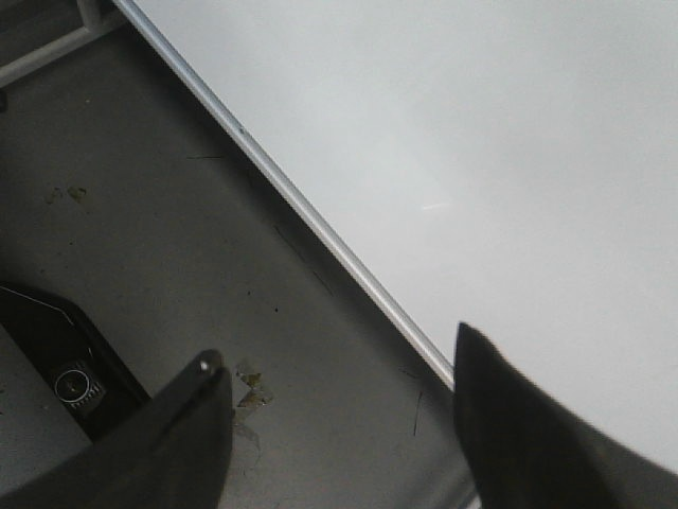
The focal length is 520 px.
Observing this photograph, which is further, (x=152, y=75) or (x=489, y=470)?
(x=152, y=75)

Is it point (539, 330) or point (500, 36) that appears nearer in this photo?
point (500, 36)

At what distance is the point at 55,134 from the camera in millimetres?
1081

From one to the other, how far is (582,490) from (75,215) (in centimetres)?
112.2

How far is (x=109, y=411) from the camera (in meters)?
0.836

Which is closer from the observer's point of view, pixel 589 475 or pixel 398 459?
pixel 589 475

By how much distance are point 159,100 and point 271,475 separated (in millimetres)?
816

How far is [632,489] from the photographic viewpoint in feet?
0.200

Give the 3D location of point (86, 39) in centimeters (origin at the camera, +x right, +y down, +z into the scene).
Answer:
(-52.9, -42.9, 111.8)

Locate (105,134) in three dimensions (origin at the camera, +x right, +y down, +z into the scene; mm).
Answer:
(-486, -228, 1108)

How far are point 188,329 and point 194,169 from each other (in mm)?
346

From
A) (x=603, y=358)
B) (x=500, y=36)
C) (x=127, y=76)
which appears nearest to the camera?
(x=500, y=36)

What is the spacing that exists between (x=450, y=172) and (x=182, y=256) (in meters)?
0.802

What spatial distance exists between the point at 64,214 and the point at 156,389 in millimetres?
389

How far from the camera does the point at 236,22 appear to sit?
1.381 feet

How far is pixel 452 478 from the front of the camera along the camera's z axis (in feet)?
3.443

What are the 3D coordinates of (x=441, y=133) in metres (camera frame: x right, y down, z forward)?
(0.074, -0.076, 0.365)

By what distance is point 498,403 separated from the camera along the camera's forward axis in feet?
0.287

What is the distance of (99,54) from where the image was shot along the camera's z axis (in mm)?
1156

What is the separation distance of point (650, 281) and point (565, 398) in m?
0.115

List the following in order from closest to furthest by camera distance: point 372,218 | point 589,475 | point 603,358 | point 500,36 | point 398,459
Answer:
point 589,475 < point 500,36 < point 603,358 < point 372,218 < point 398,459

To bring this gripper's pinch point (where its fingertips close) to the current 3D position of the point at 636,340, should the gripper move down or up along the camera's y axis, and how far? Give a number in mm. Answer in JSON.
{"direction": "down", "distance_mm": 33}

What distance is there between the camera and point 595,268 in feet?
1.125

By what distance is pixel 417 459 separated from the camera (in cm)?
104.6

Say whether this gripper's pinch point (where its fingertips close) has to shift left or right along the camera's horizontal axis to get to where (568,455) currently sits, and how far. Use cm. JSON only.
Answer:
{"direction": "right", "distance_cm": 2.8}

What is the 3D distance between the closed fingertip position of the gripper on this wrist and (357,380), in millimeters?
983

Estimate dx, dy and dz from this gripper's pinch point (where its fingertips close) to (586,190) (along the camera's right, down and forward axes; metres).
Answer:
(0.153, -0.064, 0.211)
